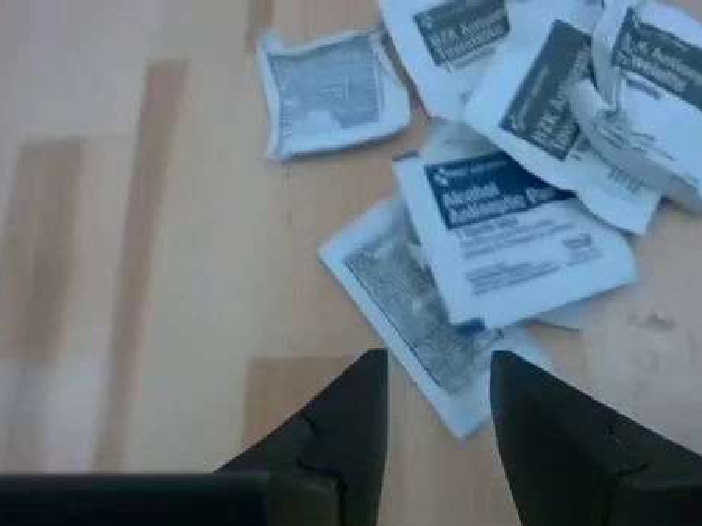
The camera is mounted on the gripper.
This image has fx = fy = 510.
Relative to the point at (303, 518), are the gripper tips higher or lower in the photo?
Higher
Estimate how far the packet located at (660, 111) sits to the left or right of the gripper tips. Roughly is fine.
Right: 0.06 m
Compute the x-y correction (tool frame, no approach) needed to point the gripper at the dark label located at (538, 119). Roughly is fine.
Right: 0.03 m, then up: 0.05 m
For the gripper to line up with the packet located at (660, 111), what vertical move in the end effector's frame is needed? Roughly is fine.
Up: 0.05 m
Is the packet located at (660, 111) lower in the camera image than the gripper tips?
No
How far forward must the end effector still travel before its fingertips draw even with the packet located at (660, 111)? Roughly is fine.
Around 0.04 m
